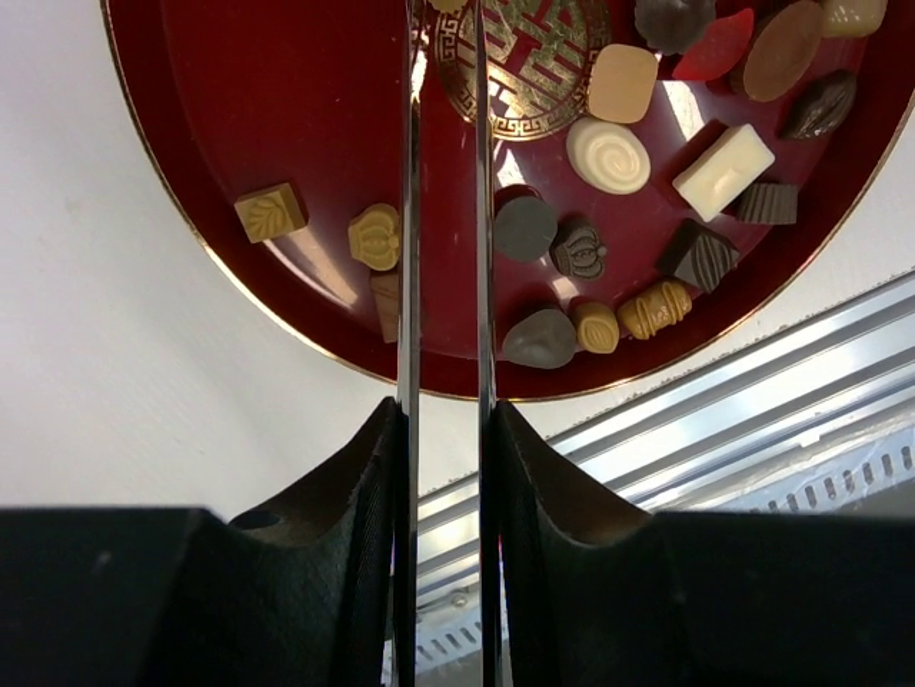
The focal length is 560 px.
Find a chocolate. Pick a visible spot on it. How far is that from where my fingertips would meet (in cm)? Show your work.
Where the fingertips would meet: at (446, 415), depth ≈ 14.9 cm
Chocolate: at (824, 106), depth ≈ 22.5 cm
Forward = object depth - fingertip depth = 22.5 - 14.9 = 7.6 cm
Right of the fingertips ≈ 15.2 cm
Down from the fingertips ≈ -11.6 cm
Total distance = √(forward² + right² + down²) = √(7.6² + 15.2² + (-11.6)²) = 20.6 cm
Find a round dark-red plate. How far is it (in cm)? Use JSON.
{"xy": [252, 96], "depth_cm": 22.7}
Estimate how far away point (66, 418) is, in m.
0.29
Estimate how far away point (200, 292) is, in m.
0.27
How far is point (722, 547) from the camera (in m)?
0.03
